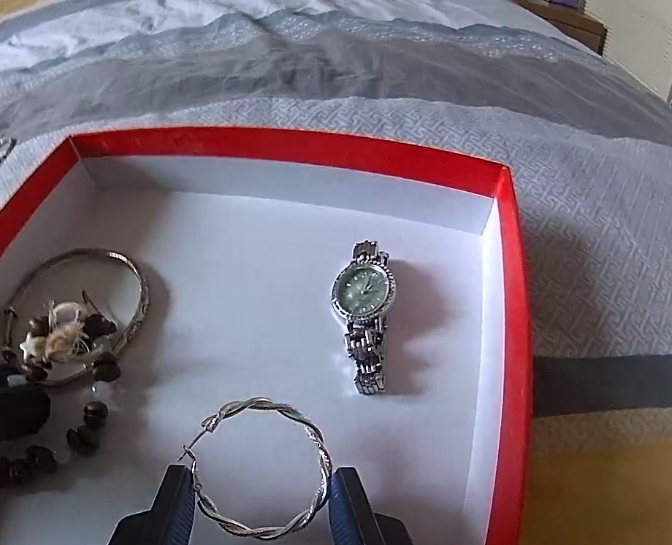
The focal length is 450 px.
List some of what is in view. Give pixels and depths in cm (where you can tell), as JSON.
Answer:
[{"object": "red box", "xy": [518, 303], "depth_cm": 12.7}, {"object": "bead bracelet", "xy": [61, 341]}, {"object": "twisted silver hoop", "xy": [261, 468]}, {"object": "silver bangle", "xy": [134, 290]}, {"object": "silver watch", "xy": [364, 311], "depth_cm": 15.5}]

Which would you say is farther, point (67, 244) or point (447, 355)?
point (67, 244)

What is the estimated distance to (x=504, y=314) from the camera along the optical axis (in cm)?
13.8

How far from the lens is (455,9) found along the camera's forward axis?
0.532 meters

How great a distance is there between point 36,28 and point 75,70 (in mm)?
476

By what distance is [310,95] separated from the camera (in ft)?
0.883

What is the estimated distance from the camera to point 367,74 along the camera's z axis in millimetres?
296

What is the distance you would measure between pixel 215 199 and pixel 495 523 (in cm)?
17.4

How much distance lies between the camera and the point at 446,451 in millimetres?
129

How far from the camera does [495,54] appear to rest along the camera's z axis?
37.3 cm

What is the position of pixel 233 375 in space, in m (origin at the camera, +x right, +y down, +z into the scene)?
(-0.034, 0.034, 0.145)

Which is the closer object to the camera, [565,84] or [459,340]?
[459,340]

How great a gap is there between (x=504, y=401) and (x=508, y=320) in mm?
26

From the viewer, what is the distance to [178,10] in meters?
0.518

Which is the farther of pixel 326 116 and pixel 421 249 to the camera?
pixel 326 116

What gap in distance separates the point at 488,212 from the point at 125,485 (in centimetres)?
16.9

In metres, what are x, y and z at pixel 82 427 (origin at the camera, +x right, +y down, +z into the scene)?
(-0.083, 0.049, 0.125)

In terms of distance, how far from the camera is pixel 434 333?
0.157 m
